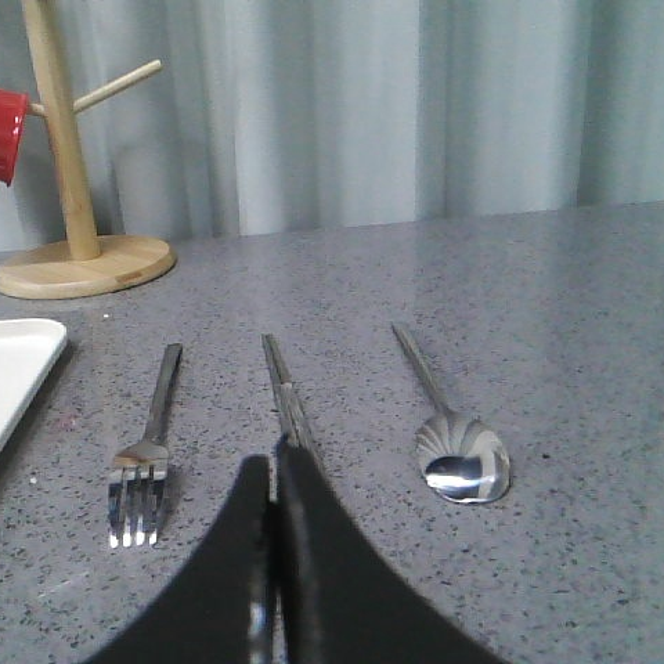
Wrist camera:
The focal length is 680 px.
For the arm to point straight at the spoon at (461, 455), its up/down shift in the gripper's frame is 8.8 centimeters down.
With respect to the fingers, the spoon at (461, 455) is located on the right.
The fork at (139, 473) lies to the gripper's left.
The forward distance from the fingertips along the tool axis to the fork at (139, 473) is 14.7 centimeters.
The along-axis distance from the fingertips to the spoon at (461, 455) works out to 15.6 centimeters.
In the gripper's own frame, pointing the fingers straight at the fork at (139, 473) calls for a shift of 5.7 centimeters left and 9.2 centimeters down.
